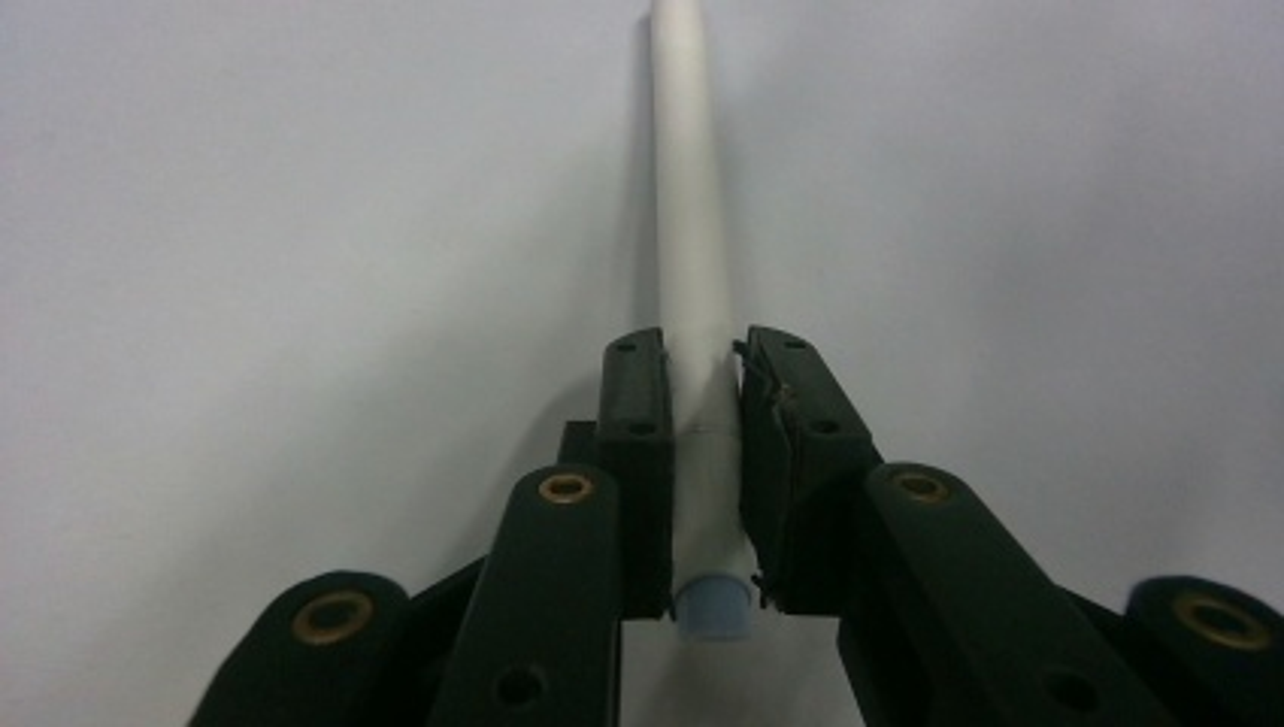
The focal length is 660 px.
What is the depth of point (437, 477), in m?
0.11
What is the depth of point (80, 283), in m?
0.13
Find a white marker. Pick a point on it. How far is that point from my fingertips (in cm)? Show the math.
Where the fingertips would meet: at (697, 408), depth: about 11.4 cm
White marker: at (710, 546), depth: about 8.4 cm
Forward = object depth - fingertip depth = 8.4 - 11.4 = -3.0 cm
Right of the fingertips: about -0.1 cm
Down from the fingertips: about 1.6 cm
Total distance = sqrt(forward^2 + right^2 + down^2) = sqrt((-3.0)^2 + (-0.1)^2 + 1.6^2) = 3.4 cm
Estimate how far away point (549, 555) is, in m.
0.06
